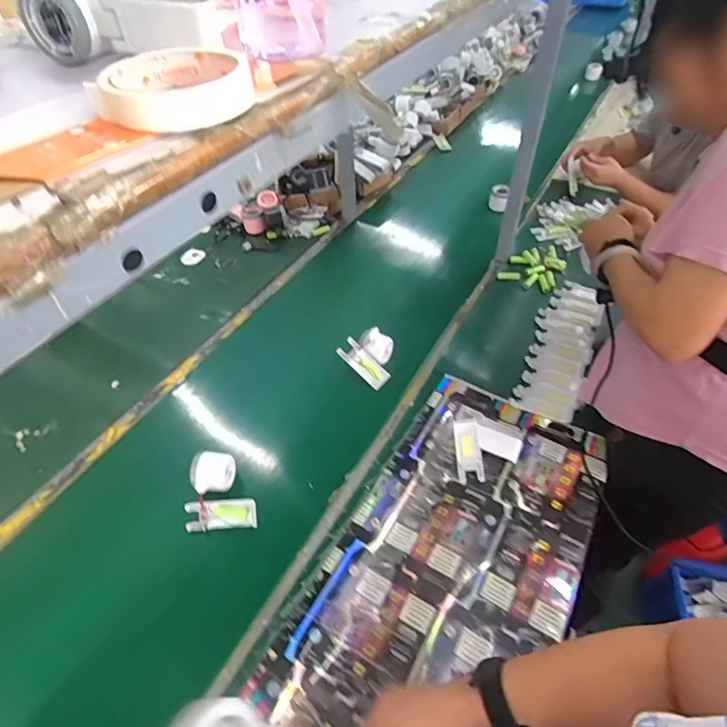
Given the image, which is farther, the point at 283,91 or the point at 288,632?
the point at 288,632

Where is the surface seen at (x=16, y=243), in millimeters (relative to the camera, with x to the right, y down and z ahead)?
(-158, -55, 217)

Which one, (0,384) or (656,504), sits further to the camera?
(0,384)

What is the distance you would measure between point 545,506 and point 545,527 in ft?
0.112

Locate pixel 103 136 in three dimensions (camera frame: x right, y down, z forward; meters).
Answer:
(-0.157, -0.137, 0.286)

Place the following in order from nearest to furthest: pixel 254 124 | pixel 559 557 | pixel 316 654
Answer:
pixel 254 124
pixel 316 654
pixel 559 557

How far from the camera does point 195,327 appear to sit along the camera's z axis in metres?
1.035

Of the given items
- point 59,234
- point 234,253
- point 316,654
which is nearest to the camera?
point 59,234

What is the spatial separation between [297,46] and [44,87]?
0.214 meters

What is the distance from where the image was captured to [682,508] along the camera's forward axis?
0.733 m

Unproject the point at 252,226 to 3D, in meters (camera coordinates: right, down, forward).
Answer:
(-0.284, -0.351, 1.216)

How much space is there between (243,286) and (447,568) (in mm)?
754

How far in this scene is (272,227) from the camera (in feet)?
3.945

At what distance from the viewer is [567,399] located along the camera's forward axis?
84.2cm

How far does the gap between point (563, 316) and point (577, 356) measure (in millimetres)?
114

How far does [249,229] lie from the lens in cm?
122.4

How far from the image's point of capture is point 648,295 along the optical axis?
0.643m

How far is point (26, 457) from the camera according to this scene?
2.668 feet

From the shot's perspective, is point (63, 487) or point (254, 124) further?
point (63, 487)

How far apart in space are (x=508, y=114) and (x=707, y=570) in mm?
1941

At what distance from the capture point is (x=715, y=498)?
683mm

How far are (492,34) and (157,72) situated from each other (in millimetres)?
2059

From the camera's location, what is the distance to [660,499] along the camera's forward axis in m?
0.747
